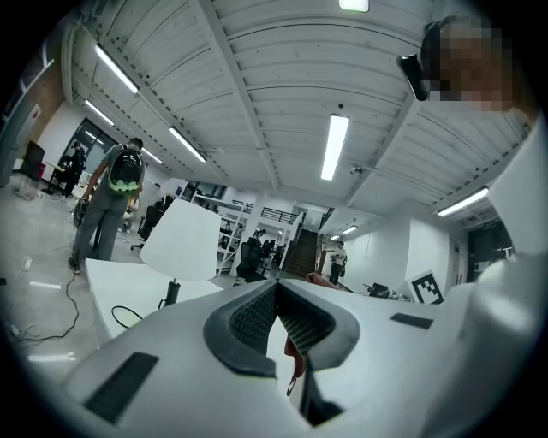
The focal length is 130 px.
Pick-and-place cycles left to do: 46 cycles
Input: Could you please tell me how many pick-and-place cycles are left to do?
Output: 46 cycles
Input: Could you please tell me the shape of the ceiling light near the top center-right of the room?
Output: It is a long, narrow rectangle.
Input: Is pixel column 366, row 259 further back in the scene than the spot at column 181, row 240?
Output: yes
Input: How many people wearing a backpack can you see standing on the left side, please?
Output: One person
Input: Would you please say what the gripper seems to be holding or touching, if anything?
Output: There seems to be a small dark red item at or just beyond the gripper's fingertips, but it isn't clear whether the gripper is touching it.
